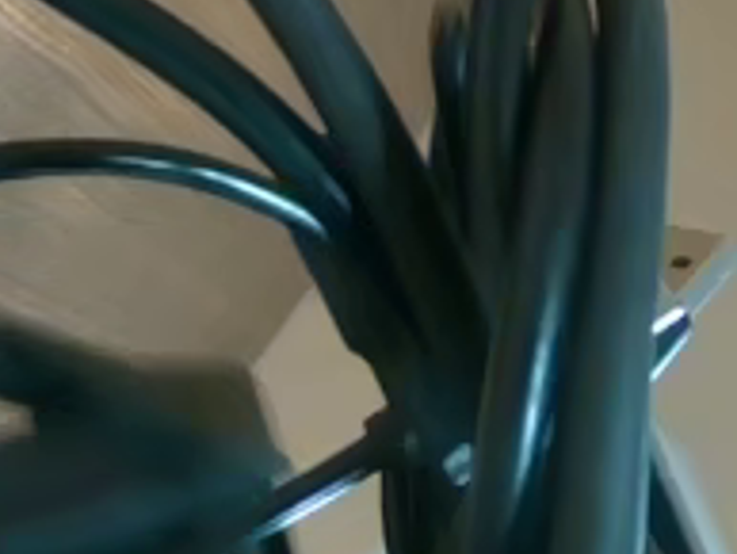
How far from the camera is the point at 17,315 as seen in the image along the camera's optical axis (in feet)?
1.77

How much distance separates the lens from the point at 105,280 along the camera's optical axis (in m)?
0.58

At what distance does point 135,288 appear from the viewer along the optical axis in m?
0.62

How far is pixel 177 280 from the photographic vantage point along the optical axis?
657mm

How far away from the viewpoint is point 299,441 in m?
0.85

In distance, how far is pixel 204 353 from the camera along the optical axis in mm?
756

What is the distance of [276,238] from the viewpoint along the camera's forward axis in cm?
73.7

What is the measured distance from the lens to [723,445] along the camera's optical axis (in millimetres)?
791

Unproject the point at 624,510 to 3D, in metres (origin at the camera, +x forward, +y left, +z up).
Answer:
(0.072, -0.015, -0.013)

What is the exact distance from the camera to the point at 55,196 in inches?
19.86
